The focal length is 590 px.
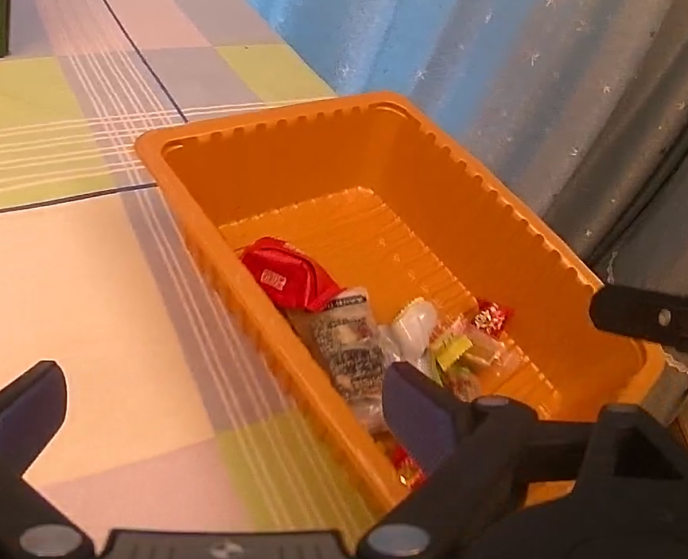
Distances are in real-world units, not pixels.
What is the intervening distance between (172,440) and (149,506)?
1.43 inches

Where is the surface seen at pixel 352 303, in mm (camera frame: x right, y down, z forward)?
(5, 13, 333)

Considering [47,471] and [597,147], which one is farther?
[597,147]

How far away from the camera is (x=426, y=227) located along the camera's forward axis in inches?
16.55

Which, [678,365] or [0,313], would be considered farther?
[678,365]

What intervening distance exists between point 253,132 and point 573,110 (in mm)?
854

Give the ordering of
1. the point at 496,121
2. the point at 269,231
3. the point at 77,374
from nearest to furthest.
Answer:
the point at 77,374 → the point at 269,231 → the point at 496,121

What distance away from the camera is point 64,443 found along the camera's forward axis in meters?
0.244

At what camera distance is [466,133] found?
1112 millimetres

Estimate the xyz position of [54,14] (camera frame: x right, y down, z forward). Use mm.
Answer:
(-264, -249, 470)

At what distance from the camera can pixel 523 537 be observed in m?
0.065

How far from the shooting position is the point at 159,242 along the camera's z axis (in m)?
0.342

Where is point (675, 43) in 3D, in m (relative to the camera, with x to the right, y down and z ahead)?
(0.700, -0.446, 1.008)

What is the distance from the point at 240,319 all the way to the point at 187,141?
103 mm

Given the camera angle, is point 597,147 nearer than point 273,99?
No

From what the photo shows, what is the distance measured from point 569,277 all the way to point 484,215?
7.1 cm

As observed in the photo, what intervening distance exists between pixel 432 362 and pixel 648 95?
108.8 cm

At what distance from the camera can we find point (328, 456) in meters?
0.292

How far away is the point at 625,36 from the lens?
2.939 feet

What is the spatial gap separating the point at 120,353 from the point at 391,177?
0.777ft

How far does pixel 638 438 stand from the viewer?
0.090 meters

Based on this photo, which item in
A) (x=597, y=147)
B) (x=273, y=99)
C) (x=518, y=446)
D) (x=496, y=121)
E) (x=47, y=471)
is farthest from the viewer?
(x=597, y=147)

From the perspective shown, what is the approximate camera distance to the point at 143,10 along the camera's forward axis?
52.5 centimetres
